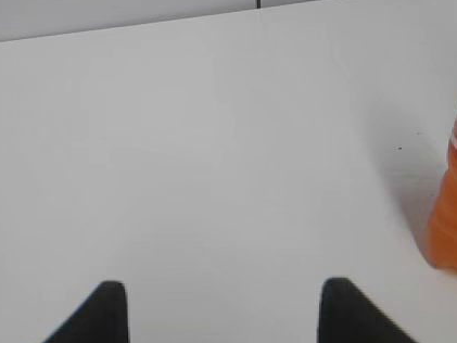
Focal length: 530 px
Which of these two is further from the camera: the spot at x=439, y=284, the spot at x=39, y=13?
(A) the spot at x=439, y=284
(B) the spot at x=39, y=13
(B) the spot at x=39, y=13
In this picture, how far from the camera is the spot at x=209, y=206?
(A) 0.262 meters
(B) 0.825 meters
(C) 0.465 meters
(C) 0.465 meters
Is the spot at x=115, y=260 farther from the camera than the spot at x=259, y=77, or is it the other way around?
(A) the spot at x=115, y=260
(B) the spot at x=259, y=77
(B) the spot at x=259, y=77
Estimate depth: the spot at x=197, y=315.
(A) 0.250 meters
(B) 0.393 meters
(B) 0.393 meters
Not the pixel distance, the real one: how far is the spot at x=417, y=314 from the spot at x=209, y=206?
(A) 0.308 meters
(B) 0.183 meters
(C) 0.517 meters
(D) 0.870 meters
(B) 0.183 meters
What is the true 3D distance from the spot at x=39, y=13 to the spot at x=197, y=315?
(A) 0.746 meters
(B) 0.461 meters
(B) 0.461 meters
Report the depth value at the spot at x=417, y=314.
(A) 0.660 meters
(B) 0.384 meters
(B) 0.384 meters
